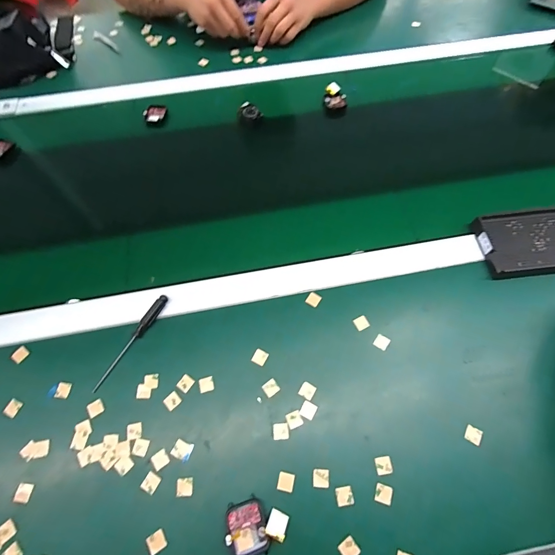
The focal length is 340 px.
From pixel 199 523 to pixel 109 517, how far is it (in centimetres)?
9.2

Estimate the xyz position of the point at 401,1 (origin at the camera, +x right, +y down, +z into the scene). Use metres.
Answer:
(0.306, -0.685, 0.807)

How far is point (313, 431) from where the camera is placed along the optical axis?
1.242 feet

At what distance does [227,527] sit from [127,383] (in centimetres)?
18.6

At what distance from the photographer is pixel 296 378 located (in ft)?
1.32

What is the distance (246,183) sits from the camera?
0.92m

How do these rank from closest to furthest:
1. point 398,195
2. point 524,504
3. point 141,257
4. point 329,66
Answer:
point 524,504
point 141,257
point 398,195
point 329,66

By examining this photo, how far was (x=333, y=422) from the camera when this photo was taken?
382mm

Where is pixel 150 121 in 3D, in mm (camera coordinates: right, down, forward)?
(-228, -280, 597)

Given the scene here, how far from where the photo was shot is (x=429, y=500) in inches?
13.72

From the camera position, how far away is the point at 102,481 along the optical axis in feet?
1.20

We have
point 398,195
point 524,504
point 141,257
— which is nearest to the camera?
point 524,504

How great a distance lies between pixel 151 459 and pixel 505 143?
1.40 meters

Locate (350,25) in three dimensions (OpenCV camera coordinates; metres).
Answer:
(0.173, -0.599, 0.778)

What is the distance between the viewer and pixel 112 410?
39.4 cm

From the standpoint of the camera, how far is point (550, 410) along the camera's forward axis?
14.91 inches

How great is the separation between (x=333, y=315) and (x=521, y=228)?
29.3cm

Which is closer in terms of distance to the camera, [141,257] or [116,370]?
[116,370]

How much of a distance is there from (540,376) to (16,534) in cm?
58.4

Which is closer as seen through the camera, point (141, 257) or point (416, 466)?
point (416, 466)

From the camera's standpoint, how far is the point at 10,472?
37.0cm

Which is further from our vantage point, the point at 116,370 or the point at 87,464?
the point at 116,370

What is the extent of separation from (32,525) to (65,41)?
2.917 feet
